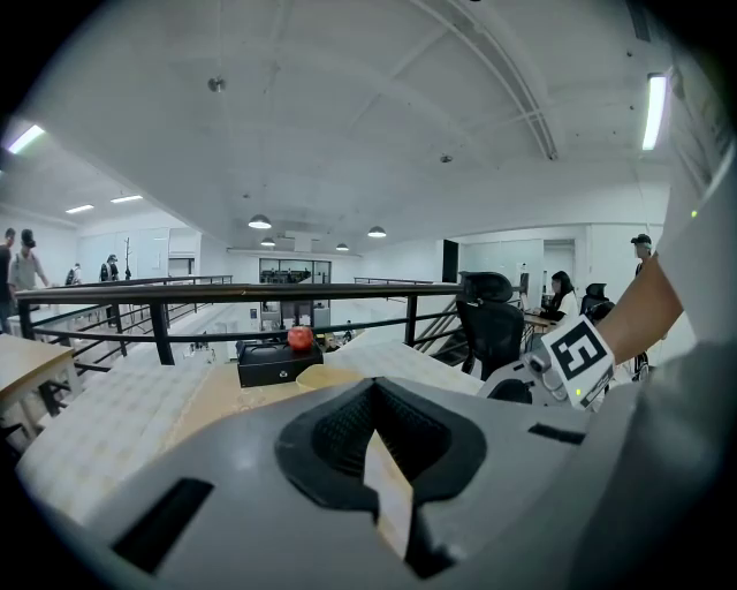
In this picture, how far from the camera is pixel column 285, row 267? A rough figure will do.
6.2 m
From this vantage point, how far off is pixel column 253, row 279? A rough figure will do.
5.8 m
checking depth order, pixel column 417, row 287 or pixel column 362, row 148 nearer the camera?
pixel column 417, row 287
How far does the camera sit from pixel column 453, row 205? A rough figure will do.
3.8 m
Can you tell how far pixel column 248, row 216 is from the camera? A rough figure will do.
4.5 m
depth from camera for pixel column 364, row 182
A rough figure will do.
3.9 m
